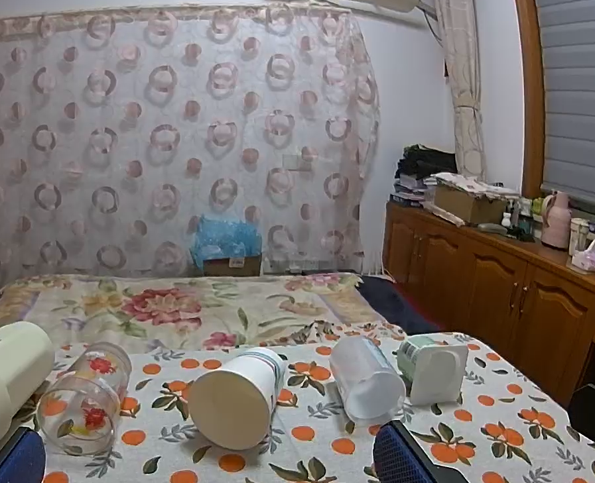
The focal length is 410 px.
Q1. I want to know how far the white striped paper cup at (235, 398) is from the camera. I need it in meters. Round it. Number only.
A1. 0.3

Q2. Calculate the distance from the white square-based cup at (437, 369) to the white striped paper cup at (235, 398). I need it in meters. Round it. Number only.
A2. 0.2

Q3. Estimate the true distance between the translucent plastic cup at (363, 383) and the floral bedspread at (179, 306). I need it in meters. Round it. Number only.
A3. 1.0

Q4. How far off is the white square-based cup at (437, 369) from whoever took this picture? I need it in meters. Round it. Number only.
A4. 0.4

